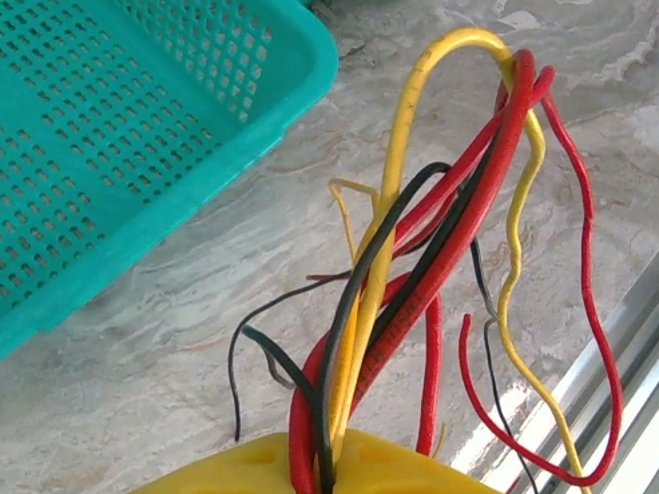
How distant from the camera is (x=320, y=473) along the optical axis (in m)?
0.071

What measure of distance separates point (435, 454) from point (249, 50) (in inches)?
10.49

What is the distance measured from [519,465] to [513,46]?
1.065 ft

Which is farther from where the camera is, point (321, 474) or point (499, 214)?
point (499, 214)

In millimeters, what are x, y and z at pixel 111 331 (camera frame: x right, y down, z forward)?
(-130, 51, 306)

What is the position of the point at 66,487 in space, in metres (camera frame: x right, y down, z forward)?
(-0.144, 0.132, 0.274)

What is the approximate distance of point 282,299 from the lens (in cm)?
33.3

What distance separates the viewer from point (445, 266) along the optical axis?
8.4 centimetres

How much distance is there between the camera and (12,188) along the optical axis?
320mm

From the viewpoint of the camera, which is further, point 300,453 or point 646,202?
point 646,202

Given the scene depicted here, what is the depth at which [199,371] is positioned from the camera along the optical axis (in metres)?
0.308

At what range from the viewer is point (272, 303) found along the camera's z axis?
33.0 centimetres

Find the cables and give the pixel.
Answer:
(459, 203)

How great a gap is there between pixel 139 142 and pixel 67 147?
0.046 meters

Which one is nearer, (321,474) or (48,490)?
(321,474)

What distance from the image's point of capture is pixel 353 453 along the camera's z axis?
3.12 inches

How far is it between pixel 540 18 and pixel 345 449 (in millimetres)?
475

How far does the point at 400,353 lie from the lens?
13.23 inches
